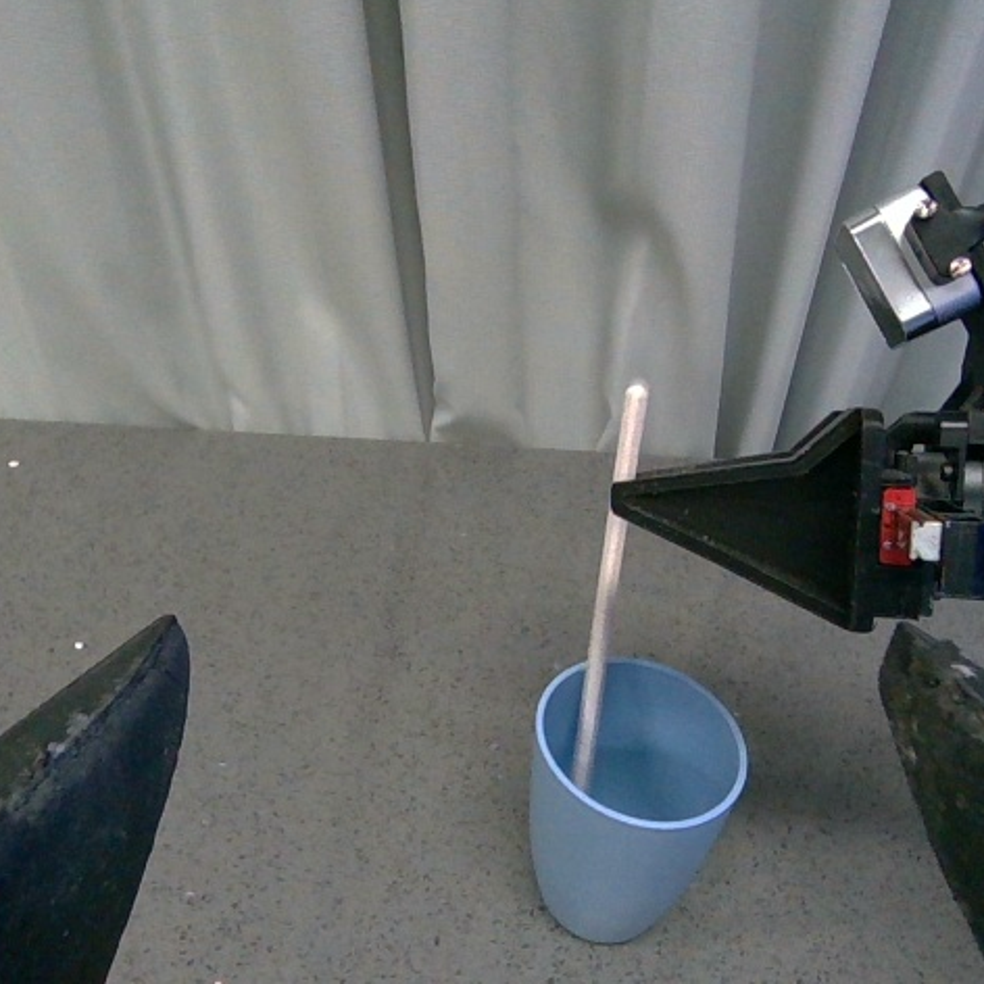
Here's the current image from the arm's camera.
Query: what is distance of the stick at (x=605, y=607) to the camera
[cm]
Result: 31 cm.
Query: Find the true width of the cup at (x=630, y=828). [cm]
Result: 8 cm.
Query: what is distance of the cup at (x=630, y=828) to the camera
[cm]
Result: 28 cm.
Query: Straight-line distance, the cup at (x=630, y=828) to the stick at (x=605, y=607) (cm)?
Result: 8 cm.
